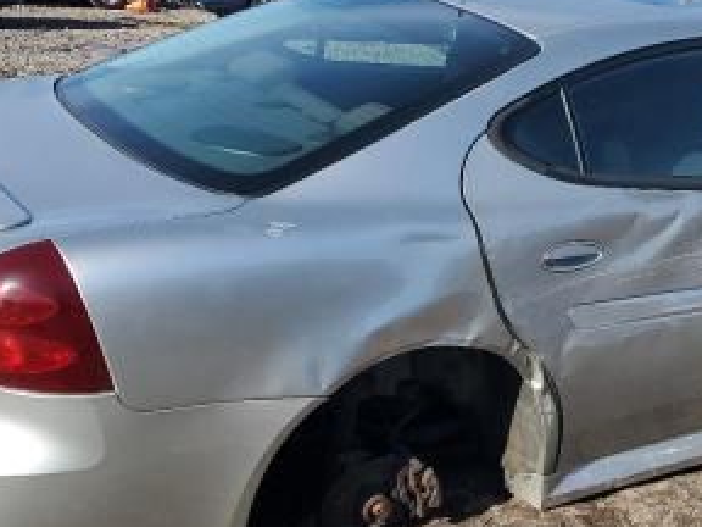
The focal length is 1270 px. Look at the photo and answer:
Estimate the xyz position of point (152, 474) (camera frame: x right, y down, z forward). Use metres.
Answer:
(-0.44, 0.47, 2.90)

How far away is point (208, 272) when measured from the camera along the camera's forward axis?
2.86 m

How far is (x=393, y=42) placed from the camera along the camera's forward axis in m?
3.72

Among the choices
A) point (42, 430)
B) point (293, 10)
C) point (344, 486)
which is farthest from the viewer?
point (293, 10)

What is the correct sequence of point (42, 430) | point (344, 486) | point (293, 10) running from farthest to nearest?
point (293, 10)
point (344, 486)
point (42, 430)

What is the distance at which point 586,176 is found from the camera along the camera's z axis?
3.41 m

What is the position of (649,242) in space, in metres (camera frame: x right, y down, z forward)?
(0.83, -0.06, 3.46)

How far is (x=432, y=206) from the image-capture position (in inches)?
125

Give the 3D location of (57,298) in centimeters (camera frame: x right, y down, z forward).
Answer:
(-61, 7, 275)

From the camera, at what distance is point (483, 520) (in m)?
3.65

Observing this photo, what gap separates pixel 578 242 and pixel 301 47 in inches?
43.0

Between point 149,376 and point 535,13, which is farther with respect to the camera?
point 535,13

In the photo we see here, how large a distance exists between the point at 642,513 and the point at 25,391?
1875mm

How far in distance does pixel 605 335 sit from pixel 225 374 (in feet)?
3.61

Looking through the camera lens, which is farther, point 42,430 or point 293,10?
point 293,10

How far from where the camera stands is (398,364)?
3202mm

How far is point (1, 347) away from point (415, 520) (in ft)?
4.25

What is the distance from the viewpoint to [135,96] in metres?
3.75

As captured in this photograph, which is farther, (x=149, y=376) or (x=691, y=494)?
(x=691, y=494)

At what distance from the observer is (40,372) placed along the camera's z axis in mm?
2775

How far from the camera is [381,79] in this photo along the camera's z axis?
3.51 metres

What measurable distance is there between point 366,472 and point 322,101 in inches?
39.5

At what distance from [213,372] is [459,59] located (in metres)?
1.19
